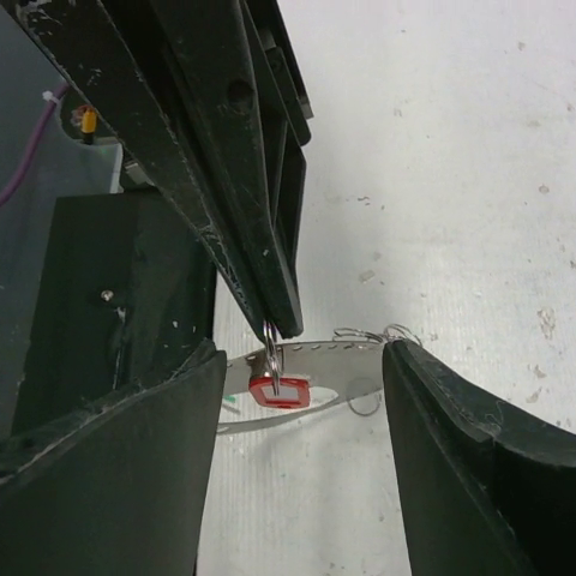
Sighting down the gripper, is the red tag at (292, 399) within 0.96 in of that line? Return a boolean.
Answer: false
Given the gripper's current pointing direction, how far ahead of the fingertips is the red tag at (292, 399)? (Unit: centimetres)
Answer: Something like 1.4 cm.
